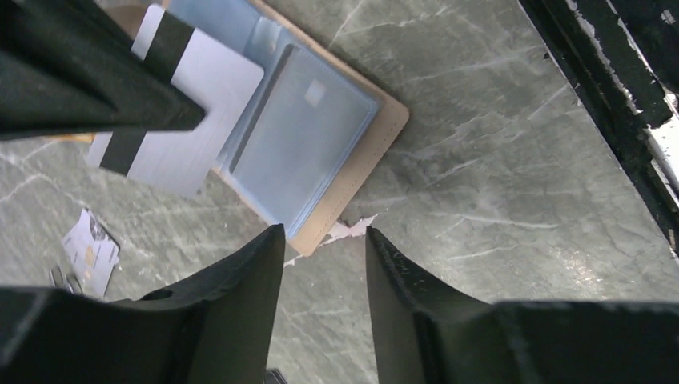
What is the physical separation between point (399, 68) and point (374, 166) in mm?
48

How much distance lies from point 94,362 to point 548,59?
0.159m

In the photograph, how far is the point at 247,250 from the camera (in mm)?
111

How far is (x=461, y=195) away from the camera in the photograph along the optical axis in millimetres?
160

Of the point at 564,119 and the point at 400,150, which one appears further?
the point at 400,150

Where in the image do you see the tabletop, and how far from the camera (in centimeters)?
(496,200), 15.4 centimeters

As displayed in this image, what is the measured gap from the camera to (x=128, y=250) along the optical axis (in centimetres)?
30.5

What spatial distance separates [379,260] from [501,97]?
0.287ft

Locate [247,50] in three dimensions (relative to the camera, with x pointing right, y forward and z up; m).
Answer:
(-0.048, 0.182, 0.076)

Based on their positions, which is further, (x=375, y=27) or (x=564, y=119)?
(x=375, y=27)

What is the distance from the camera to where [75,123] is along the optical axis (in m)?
0.150

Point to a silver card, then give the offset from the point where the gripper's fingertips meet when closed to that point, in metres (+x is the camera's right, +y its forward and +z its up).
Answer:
[209,104], offset (-0.057, 0.018, 0.061)

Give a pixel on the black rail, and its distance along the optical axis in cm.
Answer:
(608,72), 12.3 cm

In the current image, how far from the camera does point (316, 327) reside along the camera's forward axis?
0.226 metres

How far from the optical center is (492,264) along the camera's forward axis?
0.163m

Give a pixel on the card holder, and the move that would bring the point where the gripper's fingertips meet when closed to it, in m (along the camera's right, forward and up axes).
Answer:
(344,180), offset (0.009, 0.035, 0.025)

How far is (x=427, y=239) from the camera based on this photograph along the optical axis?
6.84 inches

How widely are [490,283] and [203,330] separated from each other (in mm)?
142

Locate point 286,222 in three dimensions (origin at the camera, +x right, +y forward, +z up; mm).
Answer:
(-30, 198, -16)

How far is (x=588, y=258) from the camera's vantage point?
5.66 inches

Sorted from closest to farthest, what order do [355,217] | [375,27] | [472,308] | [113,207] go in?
[472,308] < [375,27] < [355,217] < [113,207]
